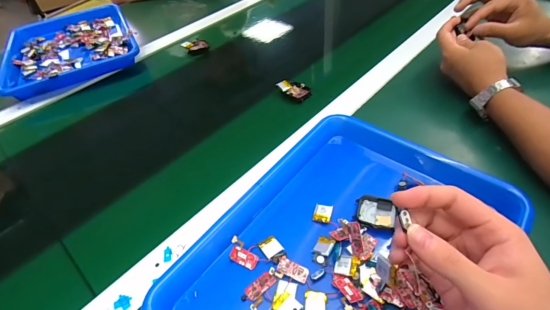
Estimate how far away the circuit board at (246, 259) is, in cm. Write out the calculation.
Endpoints: (230, 251), (257, 264)
Physical span: about 3.0 cm
Apparent span = sqrt((257 - 230)^2 + (264 - 251)^2) = 30 px
Focal length: about 300 px
Distance = focal length * physical span / apparent span = 300 * 3.0 / 30 = 30.0 cm
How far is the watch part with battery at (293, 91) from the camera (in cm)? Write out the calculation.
Endpoints: (281, 80), (306, 99)
Physical span: about 5.2 cm
Apparent span = sqrt((306 - 281)^2 + (99 - 80)^2) = 31 px
Distance = focal length * physical span / apparent span = 300 * 5.2 / 31 = 50.3 cm
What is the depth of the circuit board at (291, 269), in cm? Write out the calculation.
Endpoints: (278, 262), (307, 277)
Physical span: about 3.2 cm
Apparent span = sqrt((307 - 278)^2 + (277 - 262)^2) = 33 px
Distance = focal length * physical span / apparent span = 300 * 3.2 / 33 = 29.1 cm
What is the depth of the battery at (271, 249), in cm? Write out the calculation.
Endpoints: (263, 253), (280, 242)
Physical span: about 2.1 cm
Apparent span = sqrt((280 - 263)^2 + (253 - 242)^2) = 20 px
Distance = focal length * physical span / apparent span = 300 * 2.1 / 20 = 31.5 cm
